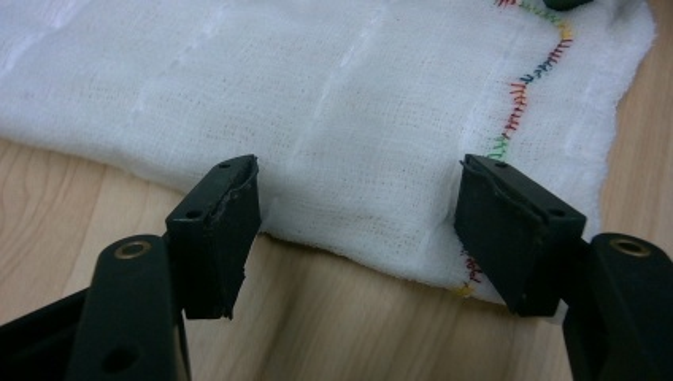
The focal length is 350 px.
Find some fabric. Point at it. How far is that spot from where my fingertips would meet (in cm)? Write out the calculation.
Where the fingertips would meet: pixel (367, 196), depth ≈ 11.2 cm
Fabric: pixel (356, 89), depth ≈ 10.6 cm
Forward = object depth − fingertip depth = 10.6 − 11.2 = -0.6 cm
Right of the fingertips ≈ -0.4 cm
Down from the fingertips ≈ -3.3 cm
Distance = √(forward² + right² + down²) = √((-0.6)² + (-0.4)² + (-3.3)²) = 3.4 cm
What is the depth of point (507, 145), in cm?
10.0
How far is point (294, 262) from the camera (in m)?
0.105
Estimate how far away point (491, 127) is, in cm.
10.2
